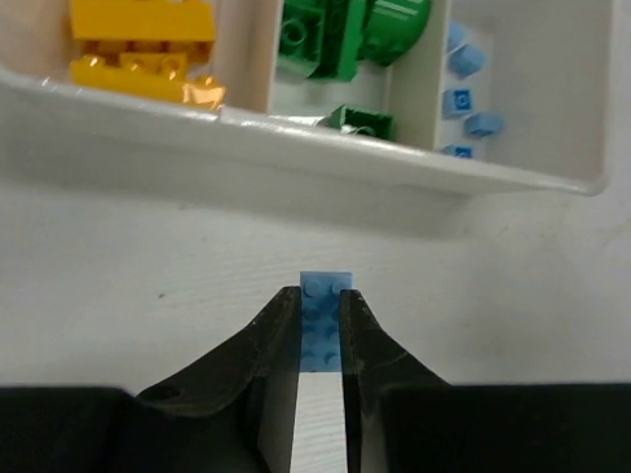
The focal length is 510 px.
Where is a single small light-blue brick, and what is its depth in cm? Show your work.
Location: (326, 286)
Edges: (327, 272), (327, 371)
Apparent span = 371 − 272 = 99 px
Actual span ≈ 3.0 cm
Distance = focal length × actual span ÷ apparent span = 510 × 3.0 ÷ 99 = 15.5 cm
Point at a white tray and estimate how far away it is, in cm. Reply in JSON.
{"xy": [320, 141], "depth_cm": 20.4}
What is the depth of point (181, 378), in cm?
8.2
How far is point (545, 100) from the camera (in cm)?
30.1
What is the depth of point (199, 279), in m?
0.276
